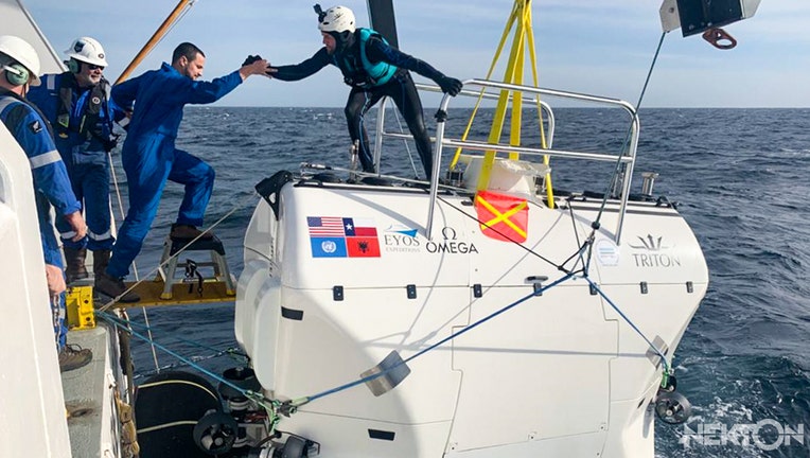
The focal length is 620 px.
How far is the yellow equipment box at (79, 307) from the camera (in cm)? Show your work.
Endpoints: (78, 285), (82, 329)
True span: about 29.7 cm
Span in pixels = sqrt((82 - 78)^2 + (329 - 285)^2) = 44 px
Depth = focal length * true span / span in pixels = 620 * 29.7 / 44 = 418.5 cm
